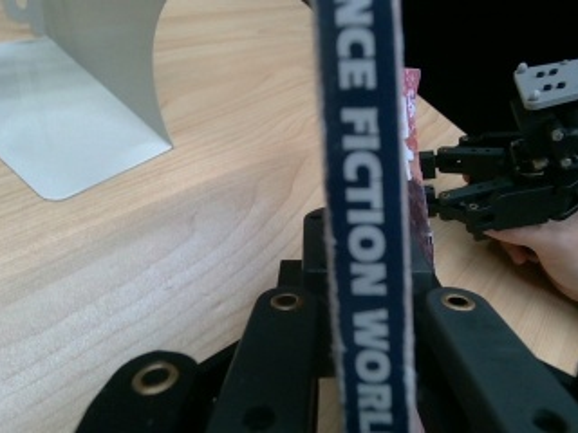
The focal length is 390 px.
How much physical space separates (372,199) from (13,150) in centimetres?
25.3

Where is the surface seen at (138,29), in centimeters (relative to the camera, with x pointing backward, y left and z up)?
(-23.3, 8.8, 10.9)

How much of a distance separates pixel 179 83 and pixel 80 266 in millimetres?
175

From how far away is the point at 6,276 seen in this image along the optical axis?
0.189 m

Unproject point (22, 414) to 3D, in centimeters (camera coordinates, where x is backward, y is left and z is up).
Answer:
(-16.0, 10.5, -7.8)

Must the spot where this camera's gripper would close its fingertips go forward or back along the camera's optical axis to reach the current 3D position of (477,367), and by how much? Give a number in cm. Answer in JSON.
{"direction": "back", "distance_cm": 5.8}

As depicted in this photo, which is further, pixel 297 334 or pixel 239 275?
pixel 239 275

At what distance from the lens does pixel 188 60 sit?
1.116ft

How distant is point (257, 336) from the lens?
6.5 cm

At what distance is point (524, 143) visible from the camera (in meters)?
0.242

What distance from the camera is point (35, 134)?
241 mm

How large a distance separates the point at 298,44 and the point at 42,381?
1.257 ft

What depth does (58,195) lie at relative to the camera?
0.222m

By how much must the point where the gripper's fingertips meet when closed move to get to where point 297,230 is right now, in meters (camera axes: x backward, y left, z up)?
(-0.152, 0.010, -0.001)

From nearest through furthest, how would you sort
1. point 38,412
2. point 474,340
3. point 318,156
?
point 474,340
point 38,412
point 318,156

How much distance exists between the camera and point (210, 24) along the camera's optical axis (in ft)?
1.279

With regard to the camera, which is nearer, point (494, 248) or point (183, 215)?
point (183, 215)

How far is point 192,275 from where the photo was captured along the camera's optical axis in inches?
8.65

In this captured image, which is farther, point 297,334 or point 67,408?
point 67,408

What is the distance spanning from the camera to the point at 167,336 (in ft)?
0.640

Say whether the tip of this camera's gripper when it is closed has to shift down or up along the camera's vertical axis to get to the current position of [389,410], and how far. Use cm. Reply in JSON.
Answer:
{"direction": "down", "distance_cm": 1.7}

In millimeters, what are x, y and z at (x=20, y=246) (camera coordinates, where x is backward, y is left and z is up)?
(-199, 131, -15)

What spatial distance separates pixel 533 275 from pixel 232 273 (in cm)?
25.7

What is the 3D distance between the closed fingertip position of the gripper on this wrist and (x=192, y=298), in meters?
0.125

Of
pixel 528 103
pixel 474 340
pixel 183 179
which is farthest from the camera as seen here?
pixel 183 179

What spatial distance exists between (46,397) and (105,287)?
5.3 cm

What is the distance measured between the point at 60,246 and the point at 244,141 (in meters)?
0.146
